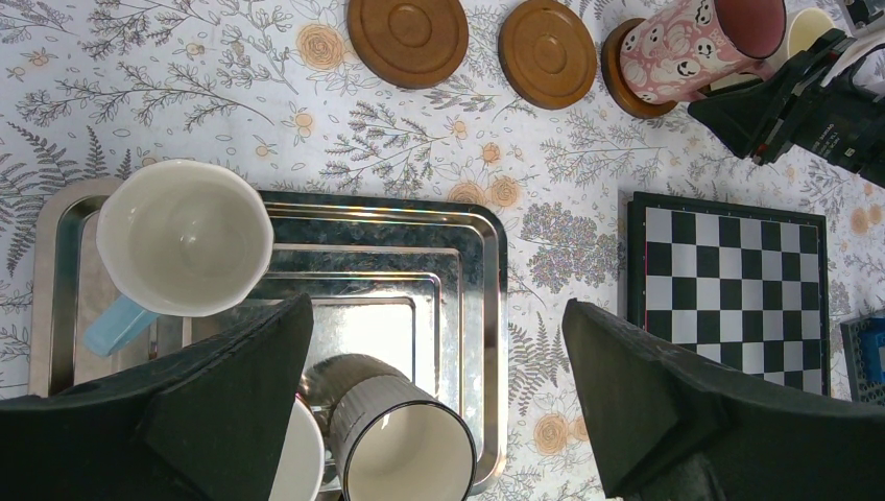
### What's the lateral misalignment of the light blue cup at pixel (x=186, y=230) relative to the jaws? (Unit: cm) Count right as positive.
-18.5

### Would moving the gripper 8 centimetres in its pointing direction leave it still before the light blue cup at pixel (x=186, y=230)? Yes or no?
Yes

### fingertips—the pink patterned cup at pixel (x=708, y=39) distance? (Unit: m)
0.384

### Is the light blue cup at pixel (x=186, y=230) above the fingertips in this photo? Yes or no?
Yes

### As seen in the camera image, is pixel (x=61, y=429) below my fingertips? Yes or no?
Yes

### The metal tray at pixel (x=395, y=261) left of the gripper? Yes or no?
Yes

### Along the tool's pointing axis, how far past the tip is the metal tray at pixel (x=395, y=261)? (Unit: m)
0.162

